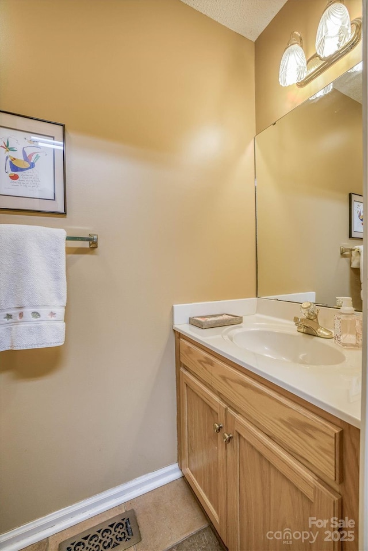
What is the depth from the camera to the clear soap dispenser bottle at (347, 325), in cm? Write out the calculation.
Opposite edges: (347, 297), (347, 347)
Actual size across the view ≈ 18.9 cm
Size in pixels = 347 − 297 = 50 px
Focal length ≈ 240 px
Depth = focal length × actual size ÷ size in pixels = 240 × 18.9 ÷ 50 = 90.7 cm
